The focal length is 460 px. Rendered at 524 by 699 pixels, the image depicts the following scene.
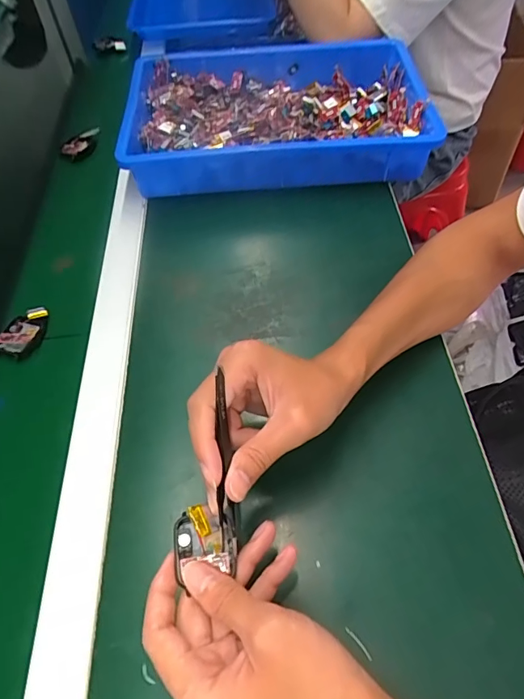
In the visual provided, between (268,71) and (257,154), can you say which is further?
(268,71)

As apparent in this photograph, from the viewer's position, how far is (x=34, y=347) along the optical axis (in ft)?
1.483

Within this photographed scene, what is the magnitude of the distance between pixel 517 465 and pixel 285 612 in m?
0.279

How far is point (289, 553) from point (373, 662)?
0.092 metres

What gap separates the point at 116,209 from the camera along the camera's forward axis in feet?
1.815

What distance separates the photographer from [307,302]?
1.517 feet

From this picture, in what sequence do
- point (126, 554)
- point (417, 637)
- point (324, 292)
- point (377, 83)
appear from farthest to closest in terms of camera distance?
point (377, 83), point (324, 292), point (126, 554), point (417, 637)

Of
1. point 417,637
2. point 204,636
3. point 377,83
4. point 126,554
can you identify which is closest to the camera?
point 204,636

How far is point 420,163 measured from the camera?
0.538m

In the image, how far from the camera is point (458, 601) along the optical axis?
12.26 inches

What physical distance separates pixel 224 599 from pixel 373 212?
0.431 metres

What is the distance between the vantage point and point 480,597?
1.022 ft

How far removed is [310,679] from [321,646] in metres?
0.015

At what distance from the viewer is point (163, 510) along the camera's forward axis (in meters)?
0.357

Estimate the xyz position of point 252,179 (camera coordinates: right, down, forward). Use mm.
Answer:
(-11, -202, 545)

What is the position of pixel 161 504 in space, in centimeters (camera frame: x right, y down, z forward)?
(-7.9, 12.1, 35.9)

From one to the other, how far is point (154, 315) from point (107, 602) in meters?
0.252

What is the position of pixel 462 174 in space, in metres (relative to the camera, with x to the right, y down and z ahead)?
(0.453, -0.396, 1.041)

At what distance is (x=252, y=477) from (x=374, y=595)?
4.97 inches

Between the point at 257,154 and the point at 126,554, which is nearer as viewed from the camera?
the point at 126,554

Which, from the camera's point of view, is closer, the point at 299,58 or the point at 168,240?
the point at 168,240

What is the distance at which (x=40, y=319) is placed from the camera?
464 millimetres

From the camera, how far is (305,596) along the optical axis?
0.318 metres
